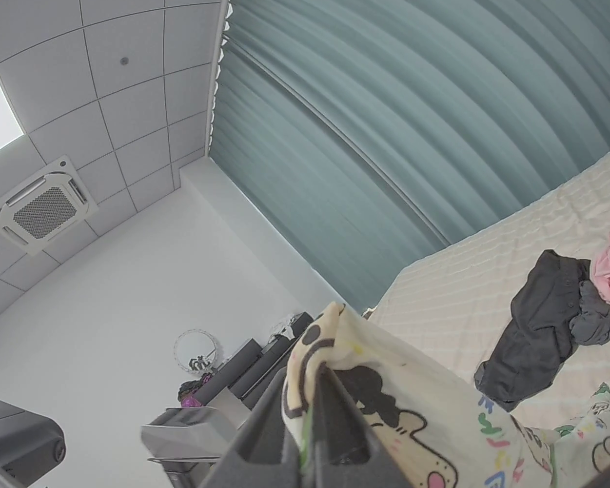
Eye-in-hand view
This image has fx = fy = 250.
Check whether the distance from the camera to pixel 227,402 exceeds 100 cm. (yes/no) yes
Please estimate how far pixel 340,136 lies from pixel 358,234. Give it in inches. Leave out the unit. 35.5
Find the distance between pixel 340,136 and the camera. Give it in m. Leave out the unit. 1.769
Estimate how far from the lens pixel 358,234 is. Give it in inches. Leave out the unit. 89.6
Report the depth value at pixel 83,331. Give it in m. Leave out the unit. 2.236
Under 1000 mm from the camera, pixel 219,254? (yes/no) no
